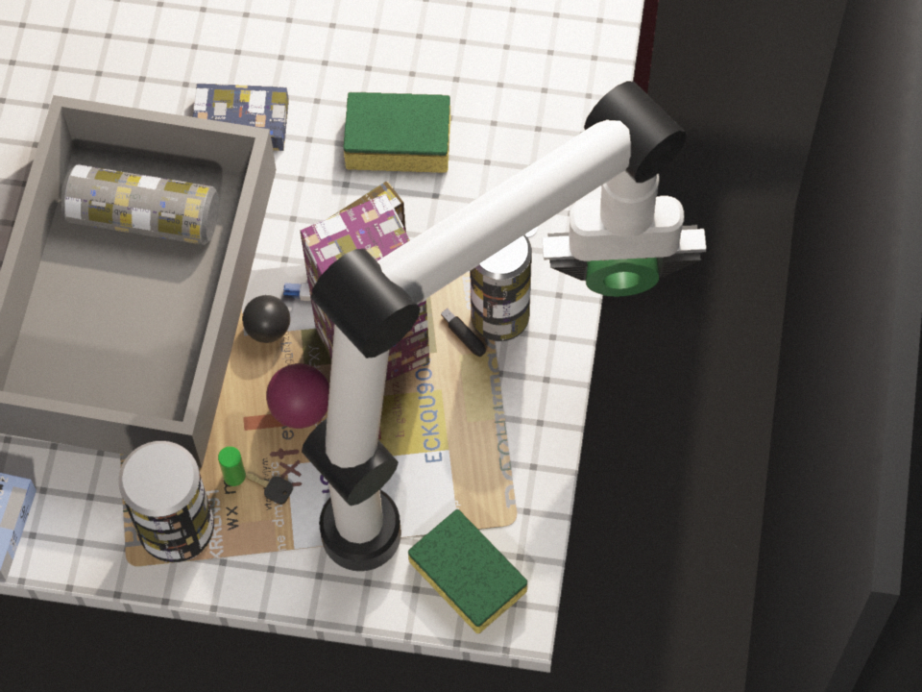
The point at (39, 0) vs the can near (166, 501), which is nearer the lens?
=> The can near (166, 501)
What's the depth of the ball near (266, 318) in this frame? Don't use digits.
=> Two hundred five centimetres
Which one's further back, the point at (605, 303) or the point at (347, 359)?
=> The point at (605, 303)
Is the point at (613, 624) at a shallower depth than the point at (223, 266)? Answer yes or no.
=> No
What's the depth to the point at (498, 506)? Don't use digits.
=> Two hundred two centimetres
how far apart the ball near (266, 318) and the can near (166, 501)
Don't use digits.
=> Twenty-three centimetres
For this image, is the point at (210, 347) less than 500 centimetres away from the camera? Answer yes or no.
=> Yes
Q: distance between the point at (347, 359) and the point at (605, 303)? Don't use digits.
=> One hundred forty-two centimetres
